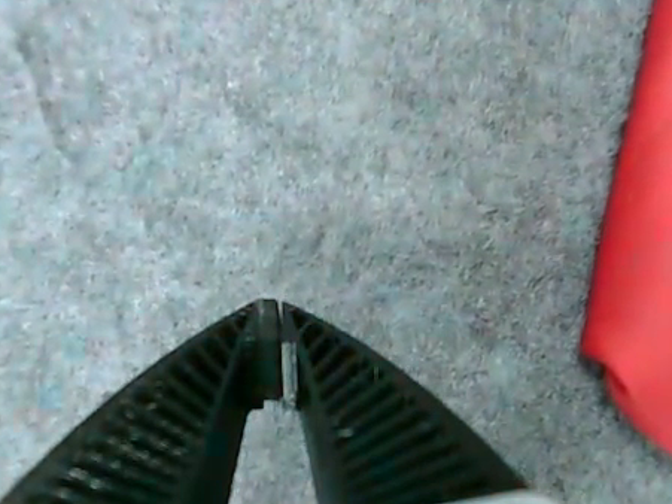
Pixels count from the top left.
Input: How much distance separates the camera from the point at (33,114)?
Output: 137mm
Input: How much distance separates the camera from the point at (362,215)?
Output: 151mm
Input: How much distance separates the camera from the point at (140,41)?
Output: 141mm
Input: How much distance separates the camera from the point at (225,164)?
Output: 145mm
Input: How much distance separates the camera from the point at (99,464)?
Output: 87mm
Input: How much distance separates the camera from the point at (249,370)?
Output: 117mm
